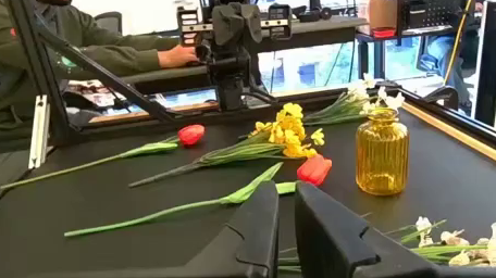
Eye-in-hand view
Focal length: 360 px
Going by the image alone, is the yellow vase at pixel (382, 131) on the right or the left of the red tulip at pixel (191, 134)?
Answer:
Right
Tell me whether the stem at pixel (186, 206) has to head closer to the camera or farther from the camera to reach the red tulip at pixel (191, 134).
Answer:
Farther
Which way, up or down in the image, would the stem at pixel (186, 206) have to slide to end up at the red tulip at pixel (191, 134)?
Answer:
Up
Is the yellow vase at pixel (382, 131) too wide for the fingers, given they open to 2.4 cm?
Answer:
Yes
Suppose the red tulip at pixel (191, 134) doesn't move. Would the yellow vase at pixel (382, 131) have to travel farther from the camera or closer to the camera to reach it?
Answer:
Farther
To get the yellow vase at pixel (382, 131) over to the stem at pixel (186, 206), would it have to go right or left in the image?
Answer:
Left
